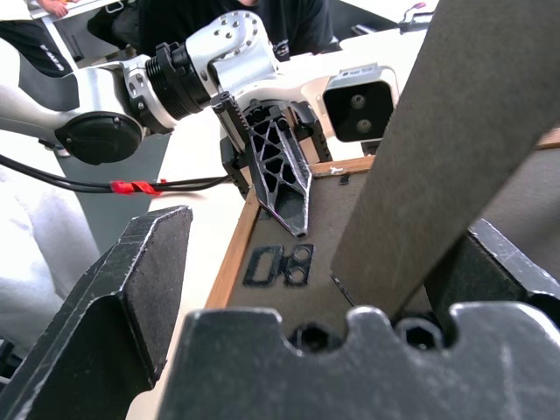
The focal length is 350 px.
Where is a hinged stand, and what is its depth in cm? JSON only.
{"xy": [437, 150], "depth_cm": 7.3}
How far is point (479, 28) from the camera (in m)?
0.067
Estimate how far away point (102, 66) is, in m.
0.281
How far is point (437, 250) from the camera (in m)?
0.075
